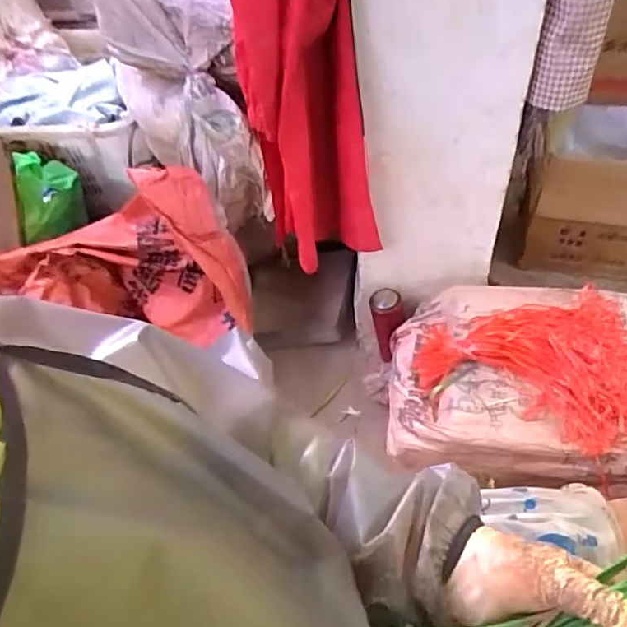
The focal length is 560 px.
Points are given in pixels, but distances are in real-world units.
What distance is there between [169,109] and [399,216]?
1.486 ft

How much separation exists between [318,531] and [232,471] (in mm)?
63

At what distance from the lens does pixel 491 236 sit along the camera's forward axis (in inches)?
39.56

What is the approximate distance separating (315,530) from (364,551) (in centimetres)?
4.2

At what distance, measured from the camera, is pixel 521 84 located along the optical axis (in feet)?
2.671

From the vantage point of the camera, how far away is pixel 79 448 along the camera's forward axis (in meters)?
0.229

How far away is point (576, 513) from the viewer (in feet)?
1.576

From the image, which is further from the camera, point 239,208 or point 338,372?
point 338,372

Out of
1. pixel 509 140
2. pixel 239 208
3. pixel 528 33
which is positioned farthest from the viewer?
pixel 239 208

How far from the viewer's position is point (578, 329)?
945mm

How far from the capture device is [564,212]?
3.984 ft

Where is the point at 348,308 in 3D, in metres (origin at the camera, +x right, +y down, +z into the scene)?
(0.084, -0.008, 1.285)

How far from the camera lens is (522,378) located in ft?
3.070

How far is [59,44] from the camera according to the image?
146.0 cm

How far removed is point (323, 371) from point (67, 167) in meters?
0.694

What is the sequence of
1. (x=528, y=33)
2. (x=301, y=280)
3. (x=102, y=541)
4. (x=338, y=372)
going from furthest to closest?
(x=301, y=280) > (x=338, y=372) > (x=528, y=33) > (x=102, y=541)

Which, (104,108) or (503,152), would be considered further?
(104,108)

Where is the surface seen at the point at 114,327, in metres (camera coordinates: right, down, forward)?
(-0.109, 0.009, 0.326)

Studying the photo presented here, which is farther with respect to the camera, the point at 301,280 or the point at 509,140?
the point at 301,280

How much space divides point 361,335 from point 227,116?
0.529m

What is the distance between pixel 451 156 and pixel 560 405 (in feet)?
1.477

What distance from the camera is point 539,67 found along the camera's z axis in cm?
79.4

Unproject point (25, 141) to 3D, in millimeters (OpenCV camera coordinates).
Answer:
(-588, -353, 1262)
